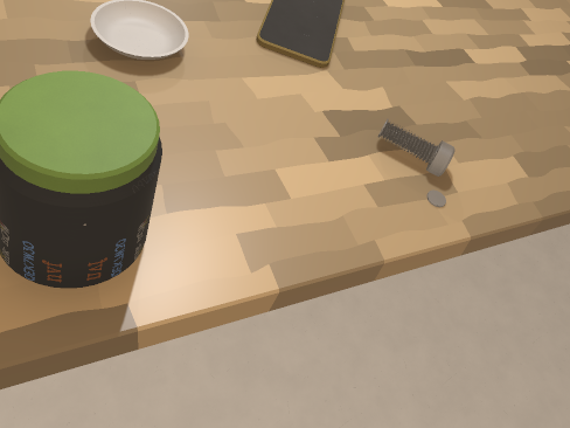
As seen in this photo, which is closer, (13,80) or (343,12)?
(13,80)

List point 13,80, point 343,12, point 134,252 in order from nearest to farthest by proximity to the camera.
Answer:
1. point 134,252
2. point 13,80
3. point 343,12

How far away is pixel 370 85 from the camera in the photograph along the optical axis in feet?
1.982

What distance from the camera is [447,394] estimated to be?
1239 millimetres

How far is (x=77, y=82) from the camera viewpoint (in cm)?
35.0

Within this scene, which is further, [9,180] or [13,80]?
[13,80]

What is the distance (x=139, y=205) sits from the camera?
35.4 cm

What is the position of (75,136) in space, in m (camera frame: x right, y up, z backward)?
(-0.108, 0.041, -0.327)

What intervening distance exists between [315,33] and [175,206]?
0.274m

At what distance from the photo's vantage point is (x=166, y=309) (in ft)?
1.305

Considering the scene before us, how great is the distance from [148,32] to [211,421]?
74.9cm

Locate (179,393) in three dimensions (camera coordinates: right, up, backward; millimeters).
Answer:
(-180, -309, -1109)

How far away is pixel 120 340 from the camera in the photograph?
38.7 cm

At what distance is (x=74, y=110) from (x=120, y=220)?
65mm

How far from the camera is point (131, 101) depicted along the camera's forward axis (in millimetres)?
353

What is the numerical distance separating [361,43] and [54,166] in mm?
422

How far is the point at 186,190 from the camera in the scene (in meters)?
0.460
